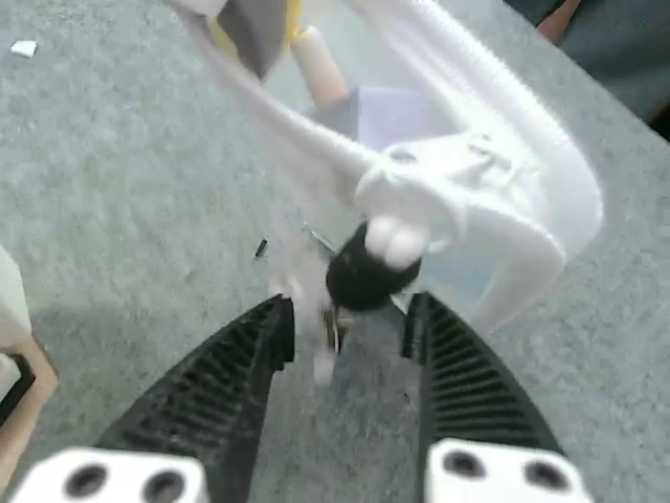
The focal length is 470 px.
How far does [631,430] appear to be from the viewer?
10.21 inches

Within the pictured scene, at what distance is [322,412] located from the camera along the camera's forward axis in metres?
0.24

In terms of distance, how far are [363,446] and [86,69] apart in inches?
11.41

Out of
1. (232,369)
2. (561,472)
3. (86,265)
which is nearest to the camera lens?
(561,472)

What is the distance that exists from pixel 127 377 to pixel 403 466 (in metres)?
0.14

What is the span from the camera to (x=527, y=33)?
1.408 feet

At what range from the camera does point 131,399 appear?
0.753ft

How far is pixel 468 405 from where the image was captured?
0.09 meters

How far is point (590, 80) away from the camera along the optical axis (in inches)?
16.24

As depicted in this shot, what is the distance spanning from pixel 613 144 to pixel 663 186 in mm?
48

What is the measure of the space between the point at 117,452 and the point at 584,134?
1.298 ft

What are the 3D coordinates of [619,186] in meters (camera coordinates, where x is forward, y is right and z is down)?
(0.352, 0.214, -0.045)

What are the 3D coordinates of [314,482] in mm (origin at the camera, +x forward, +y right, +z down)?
(222, -7, 110)

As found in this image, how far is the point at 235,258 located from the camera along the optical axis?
0.27 metres

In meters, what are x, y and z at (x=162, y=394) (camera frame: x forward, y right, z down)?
(0.096, -0.033, 0.030)

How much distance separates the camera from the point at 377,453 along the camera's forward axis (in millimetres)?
232

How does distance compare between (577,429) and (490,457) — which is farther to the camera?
(577,429)

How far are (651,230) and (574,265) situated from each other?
0.256 ft

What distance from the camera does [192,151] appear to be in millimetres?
300

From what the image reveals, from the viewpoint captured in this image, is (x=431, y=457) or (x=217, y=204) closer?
(x=431, y=457)

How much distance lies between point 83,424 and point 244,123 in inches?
7.87

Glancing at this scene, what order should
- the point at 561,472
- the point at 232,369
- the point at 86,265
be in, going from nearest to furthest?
the point at 561,472 → the point at 232,369 → the point at 86,265

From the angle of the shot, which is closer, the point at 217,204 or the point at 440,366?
the point at 440,366
